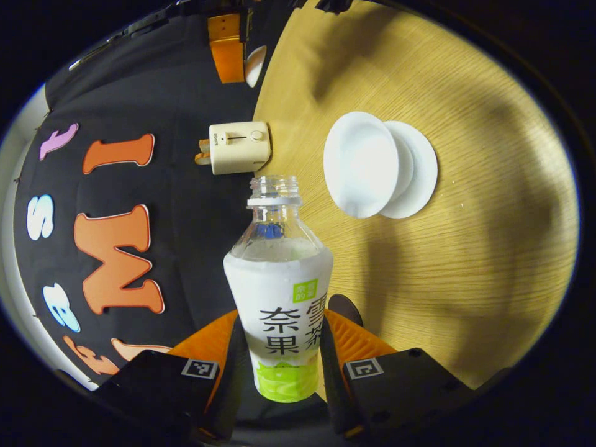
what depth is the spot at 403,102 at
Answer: 4.8 inches
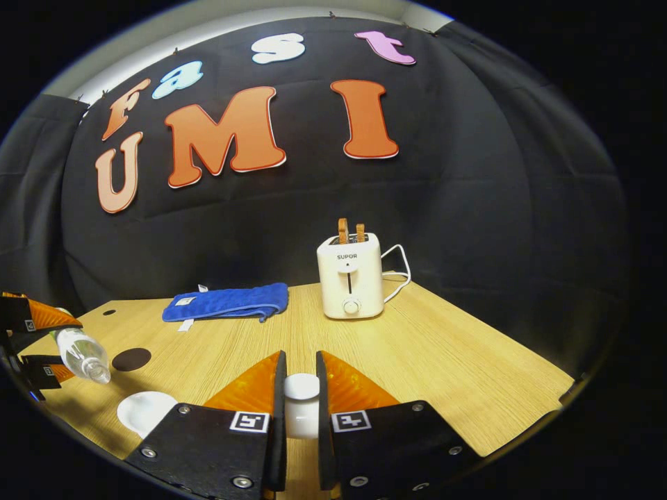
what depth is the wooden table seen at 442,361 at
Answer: 9.4 inches
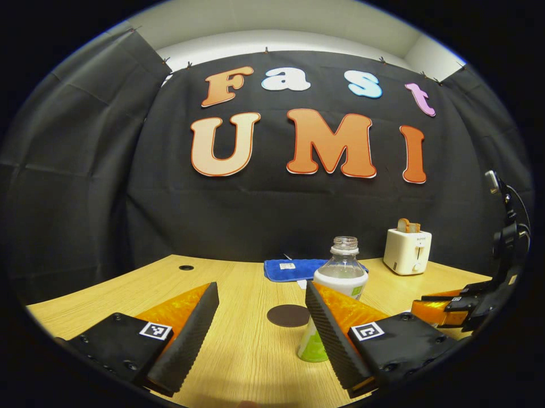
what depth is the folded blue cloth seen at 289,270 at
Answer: 22.3 inches
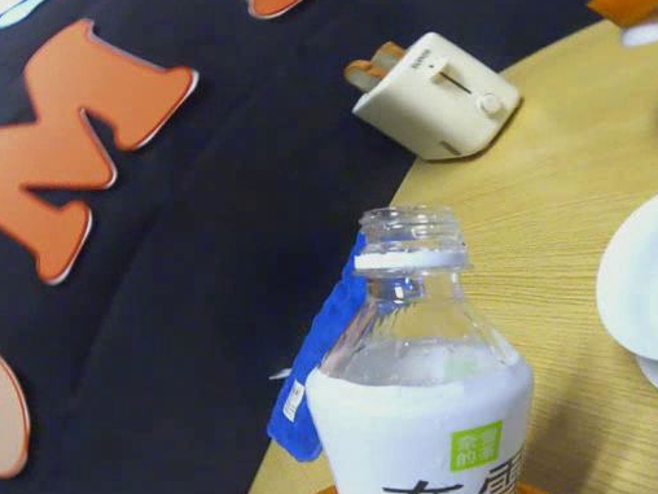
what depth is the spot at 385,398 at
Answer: 3.1 inches
